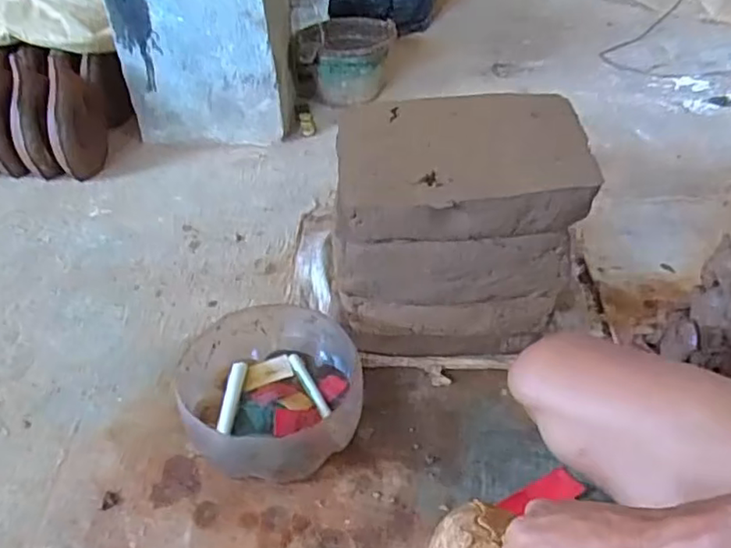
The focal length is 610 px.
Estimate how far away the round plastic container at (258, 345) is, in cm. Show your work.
Edges: (174, 393), (364, 393)
Physical size ≈ 26.0 cm
Apparent size = 364 - 174 = 190 px
Distance = focal length * physical size / apparent size = 610 * 26.0 / 190 = 83.5 cm
